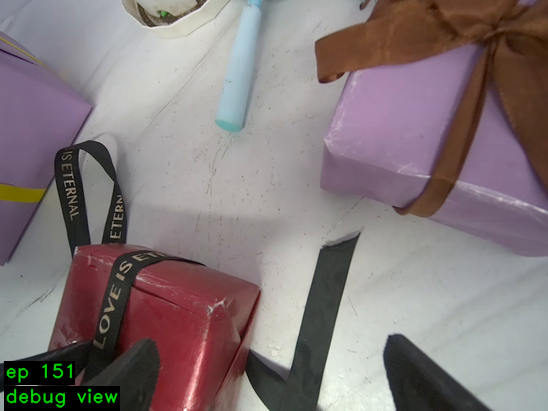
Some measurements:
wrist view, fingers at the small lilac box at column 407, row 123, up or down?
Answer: up
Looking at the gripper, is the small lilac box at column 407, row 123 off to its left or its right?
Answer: right
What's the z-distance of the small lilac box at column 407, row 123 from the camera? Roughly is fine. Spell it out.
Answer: one hundred eighteen millimetres
